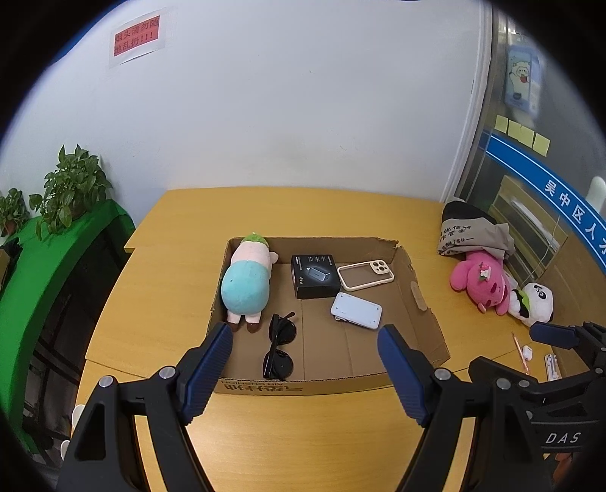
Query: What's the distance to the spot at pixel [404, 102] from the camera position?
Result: 674 mm
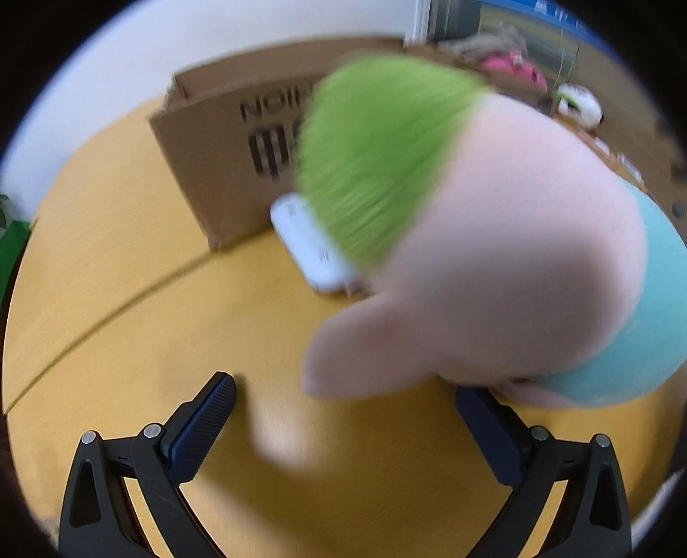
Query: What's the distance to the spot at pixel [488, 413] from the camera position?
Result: 81 mm
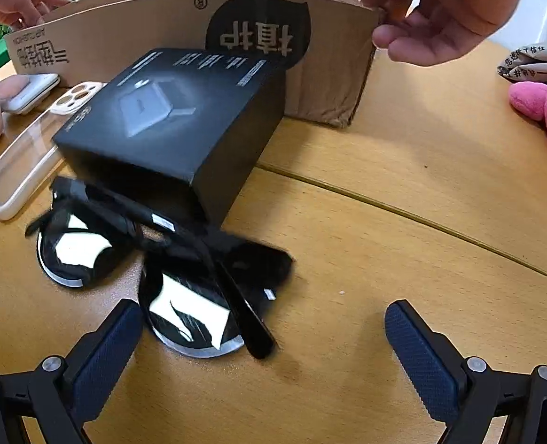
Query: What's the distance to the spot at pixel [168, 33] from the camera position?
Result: 152 mm
